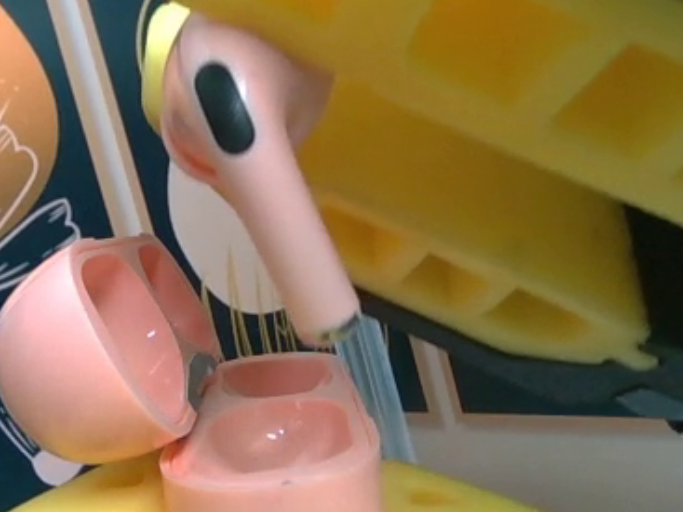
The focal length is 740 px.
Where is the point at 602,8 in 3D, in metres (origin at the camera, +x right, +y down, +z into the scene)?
(0.017, -0.016, 0.048)

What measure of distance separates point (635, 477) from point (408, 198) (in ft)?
2.444

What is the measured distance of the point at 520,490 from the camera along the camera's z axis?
0.814 metres

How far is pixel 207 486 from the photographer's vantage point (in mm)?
64

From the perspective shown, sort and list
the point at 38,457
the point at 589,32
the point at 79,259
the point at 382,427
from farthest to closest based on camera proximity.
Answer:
the point at 382,427, the point at 38,457, the point at 79,259, the point at 589,32

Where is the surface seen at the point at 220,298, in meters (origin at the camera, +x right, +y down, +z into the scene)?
(-0.121, 0.042, 0.729)

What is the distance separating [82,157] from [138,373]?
1.924 feet

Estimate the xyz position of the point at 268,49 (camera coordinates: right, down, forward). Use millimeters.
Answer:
(-6, -17, 58)

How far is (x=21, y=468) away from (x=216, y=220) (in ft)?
0.981

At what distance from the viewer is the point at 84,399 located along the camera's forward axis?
0.070 metres

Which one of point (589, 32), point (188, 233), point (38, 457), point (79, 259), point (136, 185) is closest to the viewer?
point (589, 32)

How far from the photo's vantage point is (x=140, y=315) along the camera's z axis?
0.084m

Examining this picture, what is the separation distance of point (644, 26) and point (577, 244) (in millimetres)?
40

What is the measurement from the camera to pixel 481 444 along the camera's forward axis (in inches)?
32.78

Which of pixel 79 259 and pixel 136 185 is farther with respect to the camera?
pixel 136 185

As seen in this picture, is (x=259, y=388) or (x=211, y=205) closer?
(x=259, y=388)

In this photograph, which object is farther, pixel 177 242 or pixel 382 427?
pixel 382 427

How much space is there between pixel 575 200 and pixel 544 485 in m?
0.772

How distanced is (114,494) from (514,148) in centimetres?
5.4

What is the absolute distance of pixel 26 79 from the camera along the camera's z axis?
1.907 ft

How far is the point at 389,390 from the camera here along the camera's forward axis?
0.876 meters

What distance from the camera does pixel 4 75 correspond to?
0.566 meters

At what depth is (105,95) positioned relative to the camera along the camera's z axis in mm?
643
